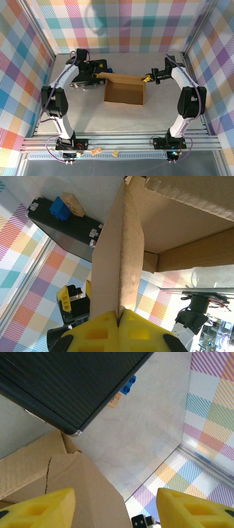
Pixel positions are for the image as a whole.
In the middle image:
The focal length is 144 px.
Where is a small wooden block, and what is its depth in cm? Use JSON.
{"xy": [72, 204], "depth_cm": 31.1}
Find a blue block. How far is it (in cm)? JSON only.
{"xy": [60, 208], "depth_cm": 32.1}
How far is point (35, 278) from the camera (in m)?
0.821
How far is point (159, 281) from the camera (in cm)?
70.0
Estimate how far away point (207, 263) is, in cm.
22.2
